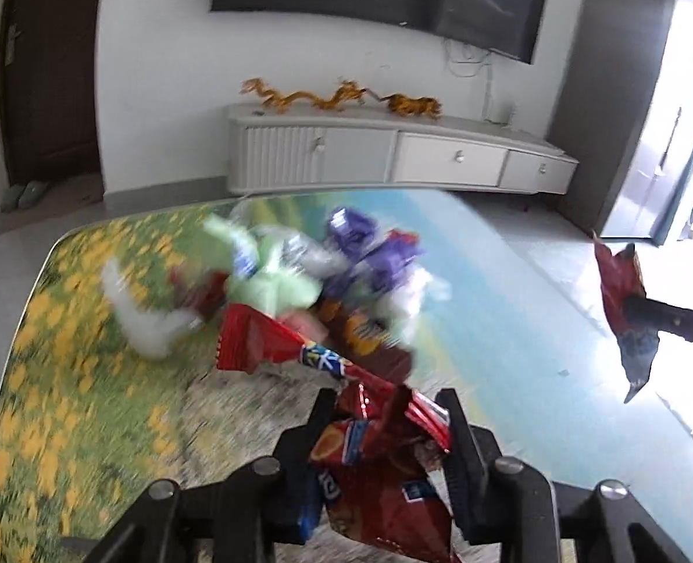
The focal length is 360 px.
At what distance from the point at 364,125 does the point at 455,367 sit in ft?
3.930

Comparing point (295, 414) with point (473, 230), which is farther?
point (473, 230)

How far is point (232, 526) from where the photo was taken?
0.175 feet

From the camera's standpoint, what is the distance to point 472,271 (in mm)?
376

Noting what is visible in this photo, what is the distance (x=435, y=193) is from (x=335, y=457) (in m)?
0.516

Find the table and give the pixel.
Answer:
[73, 436]

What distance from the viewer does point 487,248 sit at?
0.422 meters

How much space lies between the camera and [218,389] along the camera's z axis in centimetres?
22.9

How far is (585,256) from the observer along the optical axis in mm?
1523

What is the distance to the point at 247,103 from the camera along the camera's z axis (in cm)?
131.1

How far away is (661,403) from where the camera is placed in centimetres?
23.3

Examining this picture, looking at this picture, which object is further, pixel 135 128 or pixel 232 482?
pixel 135 128

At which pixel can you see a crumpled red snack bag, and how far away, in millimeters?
[386,471], 81 millimeters

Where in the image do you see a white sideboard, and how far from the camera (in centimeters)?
[393,154], 138.2 centimeters

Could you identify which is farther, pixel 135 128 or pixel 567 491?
pixel 135 128

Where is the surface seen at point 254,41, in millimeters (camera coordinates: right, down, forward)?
(-394, -956, 1157)

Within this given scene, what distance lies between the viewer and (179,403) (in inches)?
8.47

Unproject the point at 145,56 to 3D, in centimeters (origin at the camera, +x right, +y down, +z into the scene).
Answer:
(-82.7, -90.0, 104.6)

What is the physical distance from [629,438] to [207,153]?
1.608 metres

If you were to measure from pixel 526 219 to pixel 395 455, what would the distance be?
194.6cm
